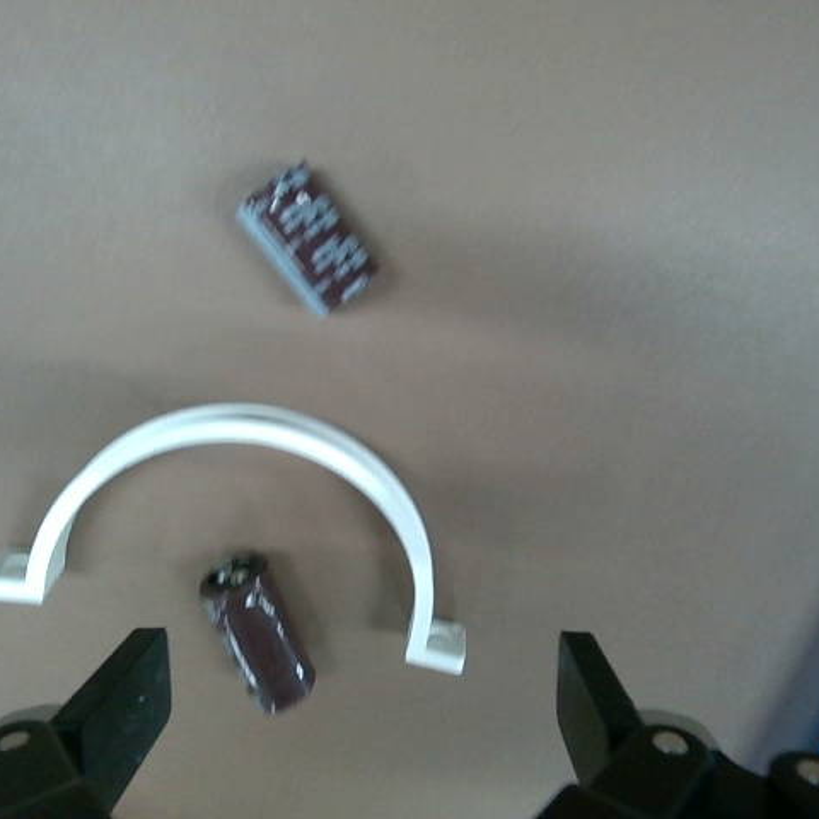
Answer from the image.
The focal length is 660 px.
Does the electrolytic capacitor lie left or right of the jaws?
Left.
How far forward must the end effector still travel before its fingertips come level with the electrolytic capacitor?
10.3 cm.
